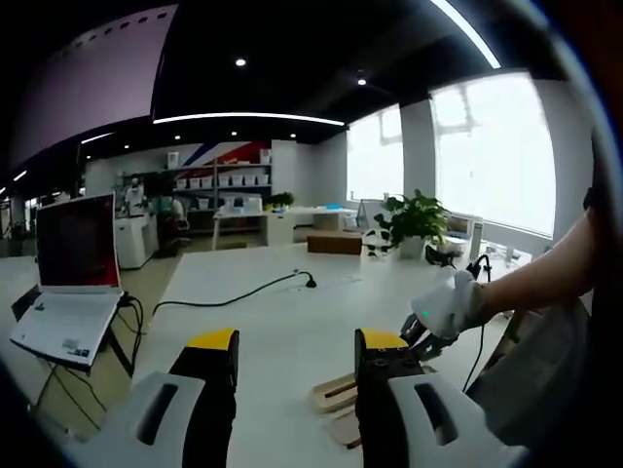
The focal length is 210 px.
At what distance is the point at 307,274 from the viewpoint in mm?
834

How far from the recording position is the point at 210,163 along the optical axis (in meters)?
5.787

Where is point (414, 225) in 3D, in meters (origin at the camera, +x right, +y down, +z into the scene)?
(0.600, -0.064, 1.026)

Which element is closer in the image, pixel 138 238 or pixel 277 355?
pixel 277 355

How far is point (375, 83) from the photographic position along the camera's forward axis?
2980 mm

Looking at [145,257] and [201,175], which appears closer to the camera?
[145,257]

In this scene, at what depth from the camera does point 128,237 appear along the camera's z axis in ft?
9.096

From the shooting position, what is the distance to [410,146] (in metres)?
3.271

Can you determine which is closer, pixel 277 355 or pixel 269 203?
pixel 277 355

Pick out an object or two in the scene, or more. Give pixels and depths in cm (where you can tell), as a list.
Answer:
- potted plant (414,219): 102.5 cm
- case (334,392): 27.7 cm
- laptop (60,282)

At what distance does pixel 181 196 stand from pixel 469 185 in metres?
7.240

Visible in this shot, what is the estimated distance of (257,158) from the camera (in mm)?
6302

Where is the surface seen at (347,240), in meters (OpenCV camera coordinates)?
(0.229, 0.017, 1.125)

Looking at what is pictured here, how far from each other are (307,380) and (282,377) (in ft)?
0.149

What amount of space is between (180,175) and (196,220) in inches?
63.04

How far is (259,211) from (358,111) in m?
3.559

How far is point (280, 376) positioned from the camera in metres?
0.320

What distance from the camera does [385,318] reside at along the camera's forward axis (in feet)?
1.653
